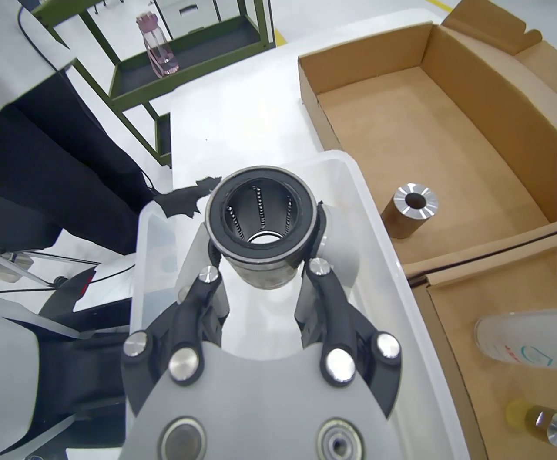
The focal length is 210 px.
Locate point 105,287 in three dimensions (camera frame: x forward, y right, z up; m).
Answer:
(0.549, -0.444, -0.179)

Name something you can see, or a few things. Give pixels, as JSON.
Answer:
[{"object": "black-rimmed linear bearing", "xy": [261, 227]}]

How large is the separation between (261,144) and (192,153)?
12.2cm

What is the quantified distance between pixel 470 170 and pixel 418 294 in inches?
7.56

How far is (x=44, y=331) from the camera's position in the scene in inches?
15.91

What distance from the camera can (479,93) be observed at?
234 mm

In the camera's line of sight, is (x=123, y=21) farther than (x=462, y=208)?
Yes

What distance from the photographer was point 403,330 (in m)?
0.123

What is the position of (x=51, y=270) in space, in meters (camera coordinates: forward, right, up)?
(1.046, -1.158, -0.261)

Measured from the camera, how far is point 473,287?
0.184m

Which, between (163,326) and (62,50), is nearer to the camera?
(163,326)

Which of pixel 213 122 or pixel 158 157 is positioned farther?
pixel 158 157

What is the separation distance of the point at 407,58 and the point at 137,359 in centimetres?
46.6

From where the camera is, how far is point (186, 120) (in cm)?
39.8

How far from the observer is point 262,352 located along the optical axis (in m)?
0.210

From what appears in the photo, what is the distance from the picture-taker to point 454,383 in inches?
4.90

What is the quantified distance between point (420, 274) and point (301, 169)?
127 mm

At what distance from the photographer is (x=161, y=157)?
3.439 feet
